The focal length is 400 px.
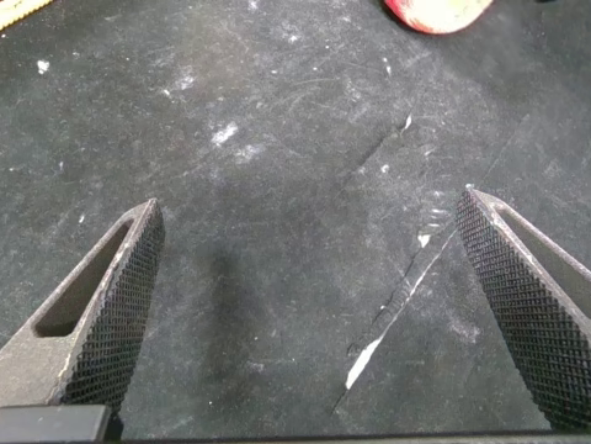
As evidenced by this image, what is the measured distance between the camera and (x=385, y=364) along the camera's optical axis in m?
0.179

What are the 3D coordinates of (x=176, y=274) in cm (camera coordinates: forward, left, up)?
(16.7, 5.0, -2.2)

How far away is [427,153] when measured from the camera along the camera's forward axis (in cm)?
21.8

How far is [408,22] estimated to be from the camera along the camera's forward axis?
0.763ft

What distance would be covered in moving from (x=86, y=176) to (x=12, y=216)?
0.107ft

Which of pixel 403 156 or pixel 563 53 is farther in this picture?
pixel 563 53

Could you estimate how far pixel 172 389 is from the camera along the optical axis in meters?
0.154

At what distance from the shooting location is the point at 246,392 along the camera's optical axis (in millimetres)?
161

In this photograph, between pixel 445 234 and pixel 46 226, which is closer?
pixel 46 226

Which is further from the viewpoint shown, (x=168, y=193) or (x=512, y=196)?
(x=512, y=196)

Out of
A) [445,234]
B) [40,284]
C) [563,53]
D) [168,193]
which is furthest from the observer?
[563,53]

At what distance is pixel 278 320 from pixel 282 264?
2.4 centimetres

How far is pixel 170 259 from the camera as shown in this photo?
16.8 centimetres

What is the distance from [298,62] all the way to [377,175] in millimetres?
75

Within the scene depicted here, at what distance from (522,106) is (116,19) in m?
0.236

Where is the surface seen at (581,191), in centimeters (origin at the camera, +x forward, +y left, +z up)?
(23.8, -16.7, 1.8)

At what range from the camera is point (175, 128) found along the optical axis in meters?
0.186

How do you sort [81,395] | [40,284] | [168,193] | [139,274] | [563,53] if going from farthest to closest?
[563,53]
[168,193]
[40,284]
[139,274]
[81,395]

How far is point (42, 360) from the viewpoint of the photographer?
0.067 meters

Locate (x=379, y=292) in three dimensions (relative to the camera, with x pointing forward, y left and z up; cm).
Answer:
(18.8, -3.9, -3.3)

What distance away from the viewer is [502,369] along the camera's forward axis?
193 mm

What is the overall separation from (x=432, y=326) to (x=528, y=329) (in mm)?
103

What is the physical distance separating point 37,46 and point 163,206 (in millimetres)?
98
